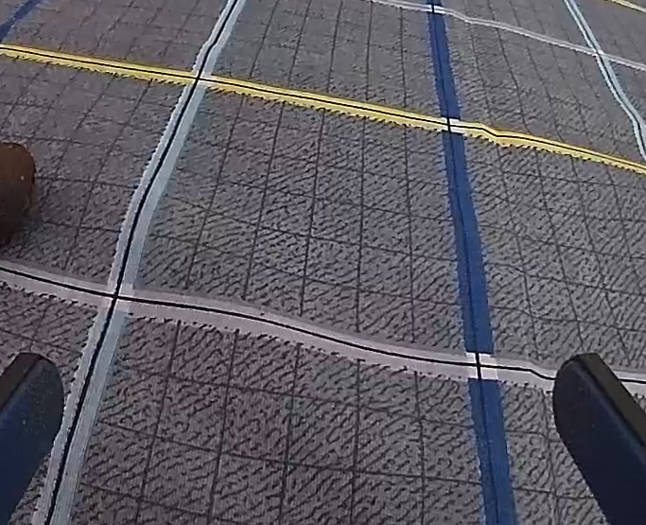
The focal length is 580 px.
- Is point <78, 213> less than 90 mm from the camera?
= No
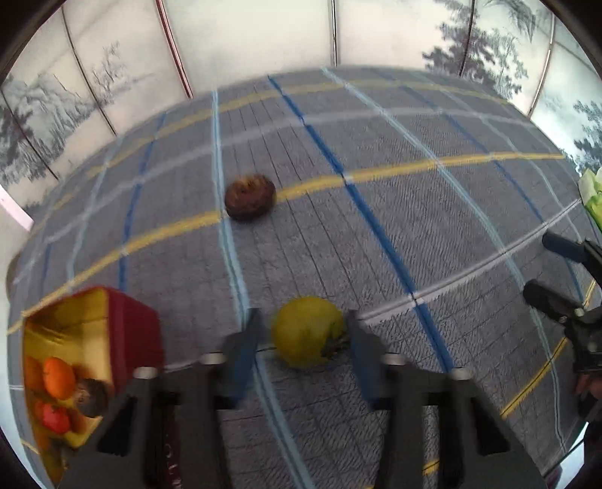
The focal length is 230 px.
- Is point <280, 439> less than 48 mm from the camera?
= No
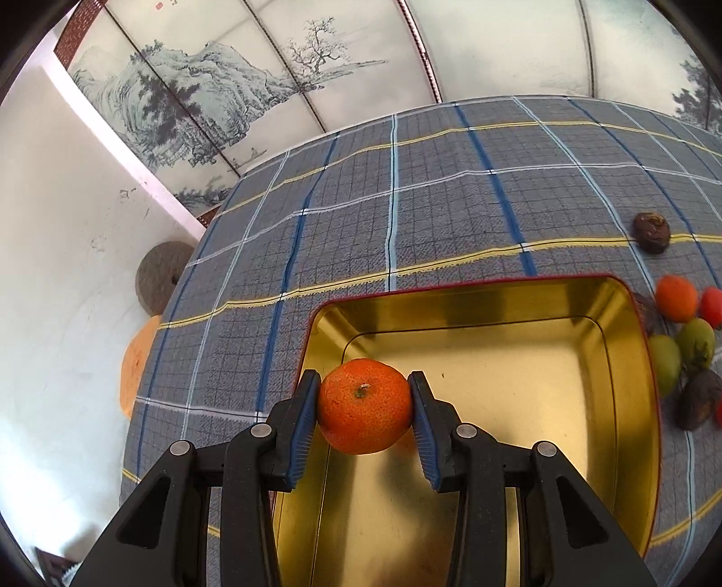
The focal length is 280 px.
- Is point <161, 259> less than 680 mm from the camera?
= No
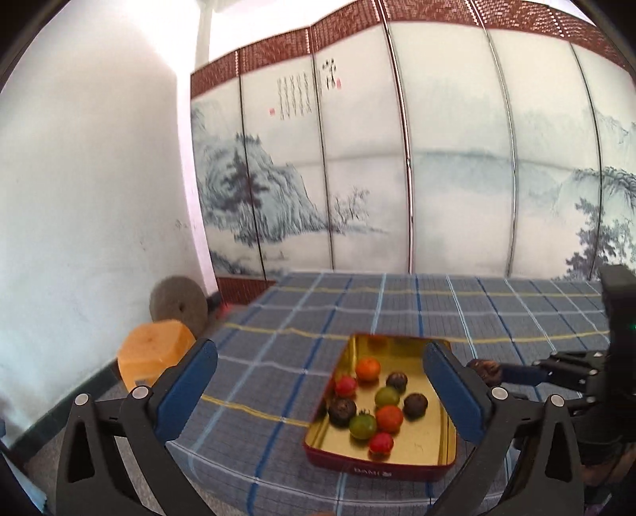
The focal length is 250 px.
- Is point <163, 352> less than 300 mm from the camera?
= No
